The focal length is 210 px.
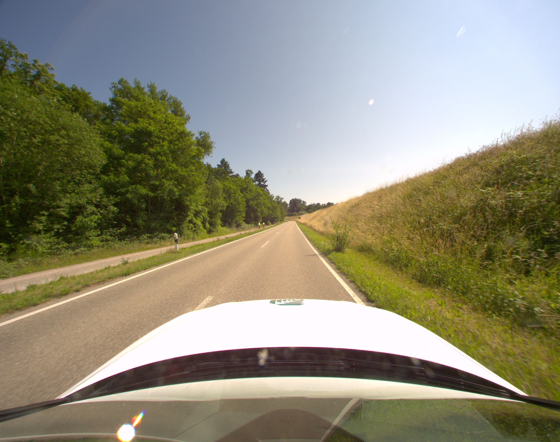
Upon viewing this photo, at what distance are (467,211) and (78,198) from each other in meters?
18.2

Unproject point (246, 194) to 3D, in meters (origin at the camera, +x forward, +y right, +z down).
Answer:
(50.34, -9.00, -6.01)

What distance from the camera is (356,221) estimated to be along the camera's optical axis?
51.5ft

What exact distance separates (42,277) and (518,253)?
14.1 m

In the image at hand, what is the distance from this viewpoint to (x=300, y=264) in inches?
285

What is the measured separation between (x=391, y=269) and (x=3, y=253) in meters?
16.3

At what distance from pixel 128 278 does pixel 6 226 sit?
32.4 feet

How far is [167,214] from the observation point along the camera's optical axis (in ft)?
63.4

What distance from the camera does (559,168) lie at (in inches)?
218

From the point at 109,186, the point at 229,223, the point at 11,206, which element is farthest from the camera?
the point at 229,223

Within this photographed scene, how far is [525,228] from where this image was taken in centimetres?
491

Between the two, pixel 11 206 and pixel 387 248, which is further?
pixel 11 206

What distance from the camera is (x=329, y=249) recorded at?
9647mm

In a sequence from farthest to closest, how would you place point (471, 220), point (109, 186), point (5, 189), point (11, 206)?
1. point (109, 186)
2. point (5, 189)
3. point (11, 206)
4. point (471, 220)

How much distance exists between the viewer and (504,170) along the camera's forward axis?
740 centimetres

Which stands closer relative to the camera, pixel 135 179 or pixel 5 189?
pixel 5 189

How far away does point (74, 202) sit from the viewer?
11.4m

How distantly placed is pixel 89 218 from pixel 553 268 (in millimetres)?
18620

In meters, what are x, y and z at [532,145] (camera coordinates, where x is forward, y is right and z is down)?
(7.62, 9.05, -2.67)

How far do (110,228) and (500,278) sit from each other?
19160mm

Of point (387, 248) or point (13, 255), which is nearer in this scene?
point (387, 248)

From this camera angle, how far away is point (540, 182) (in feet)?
17.8

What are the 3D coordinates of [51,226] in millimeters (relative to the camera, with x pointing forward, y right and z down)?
(11041, -12264, 324)
